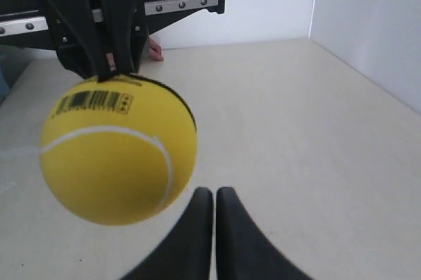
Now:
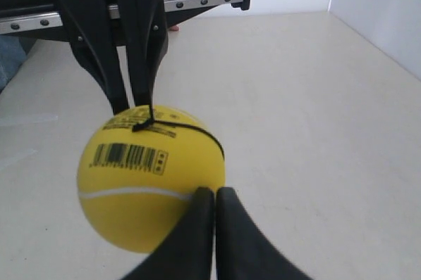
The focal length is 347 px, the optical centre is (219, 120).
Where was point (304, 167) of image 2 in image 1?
[289, 188]
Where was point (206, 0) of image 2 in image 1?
moved
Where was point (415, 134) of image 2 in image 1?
[396, 152]
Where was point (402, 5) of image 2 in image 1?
[376, 29]
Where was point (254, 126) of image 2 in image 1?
[237, 151]
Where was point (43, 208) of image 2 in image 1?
[20, 244]
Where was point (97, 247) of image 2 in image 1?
out of view
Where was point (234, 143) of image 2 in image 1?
[218, 168]
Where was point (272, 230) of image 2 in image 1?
hidden
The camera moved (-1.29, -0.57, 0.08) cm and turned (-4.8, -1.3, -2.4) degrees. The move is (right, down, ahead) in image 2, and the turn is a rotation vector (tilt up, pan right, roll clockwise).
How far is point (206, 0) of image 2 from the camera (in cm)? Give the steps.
Match in image 1: it moved, so can't triangulate
Depth by eye ~ 20.0 cm
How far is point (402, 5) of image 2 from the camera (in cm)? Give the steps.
Match in image 1: (376, 29)
Lens distortion: small
With the camera's turn undone = (376, 29) rotated by (4.8, 1.3, 2.4) degrees = (394, 3)
Shift in x = 394 - 402 = -8 px, too small to triangulate
Depth by eye ~ 63.6 cm
